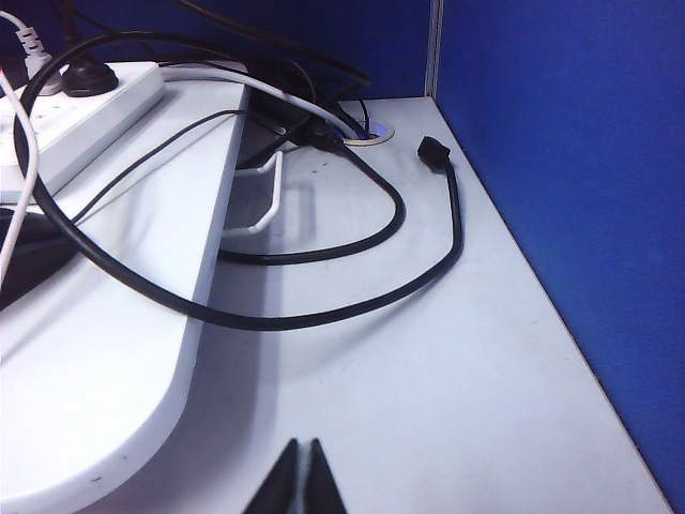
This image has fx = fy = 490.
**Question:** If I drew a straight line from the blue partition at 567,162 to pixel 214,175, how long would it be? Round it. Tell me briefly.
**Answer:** About 21cm, straight-line.

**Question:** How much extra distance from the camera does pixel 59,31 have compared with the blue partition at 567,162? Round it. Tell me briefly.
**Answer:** It's 22cm farther away.

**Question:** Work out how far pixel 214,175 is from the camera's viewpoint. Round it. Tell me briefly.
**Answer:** 31cm or so.

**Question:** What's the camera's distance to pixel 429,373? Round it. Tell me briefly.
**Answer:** Maybe 25cm.

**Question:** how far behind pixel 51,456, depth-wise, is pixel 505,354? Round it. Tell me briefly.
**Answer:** Something like 10cm.

